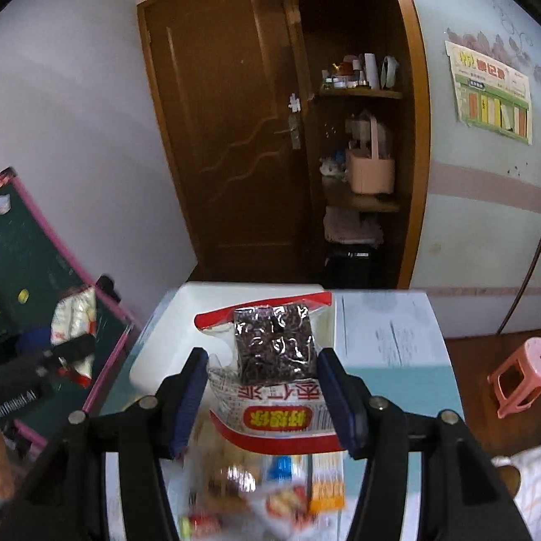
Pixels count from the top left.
Width across the dark snack packet at <274, 338>, please. Answer: About 1.5 in, judging by the image.
Please report the distance between the lens and the dark snack packet at <274, 338>. Answer: Approximately 4.9 in.
